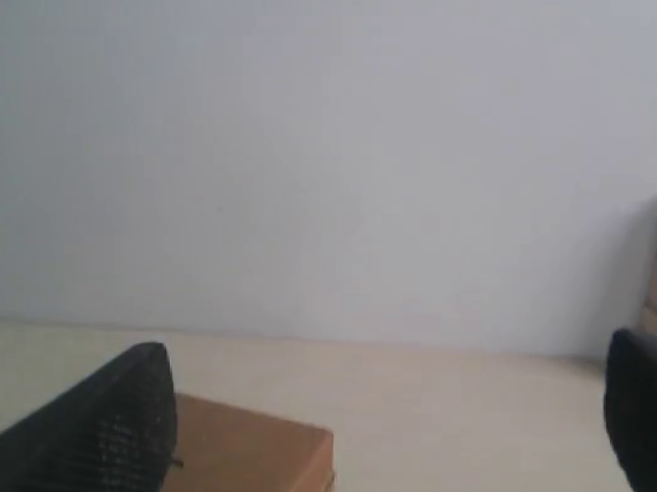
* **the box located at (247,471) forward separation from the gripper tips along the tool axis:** 191 mm
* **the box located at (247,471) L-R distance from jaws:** 79 mm to the left
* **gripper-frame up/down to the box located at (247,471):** 203 mm down
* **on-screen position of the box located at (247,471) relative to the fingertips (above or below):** below
